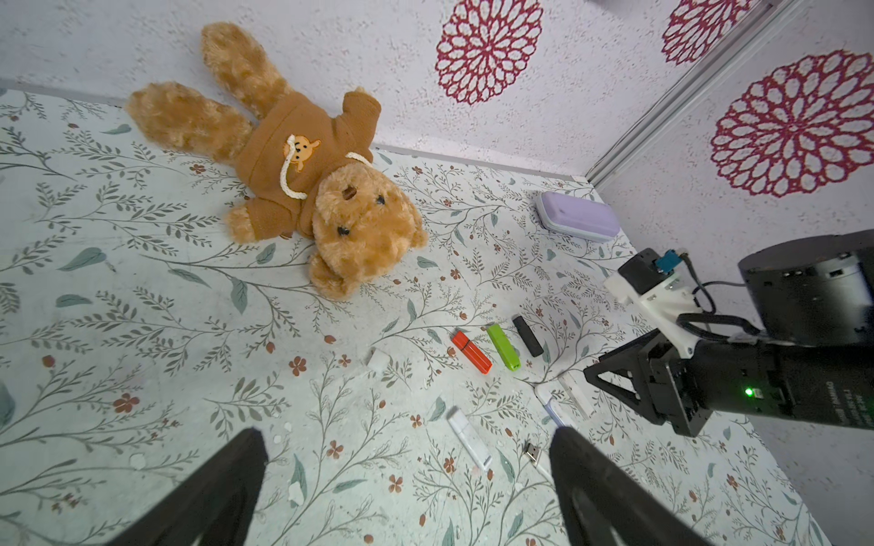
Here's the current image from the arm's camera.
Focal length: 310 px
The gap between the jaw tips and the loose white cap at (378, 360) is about 9.4 inches.
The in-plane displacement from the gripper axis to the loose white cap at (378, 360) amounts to 1.5 inches to the left and 5.5 inches down.
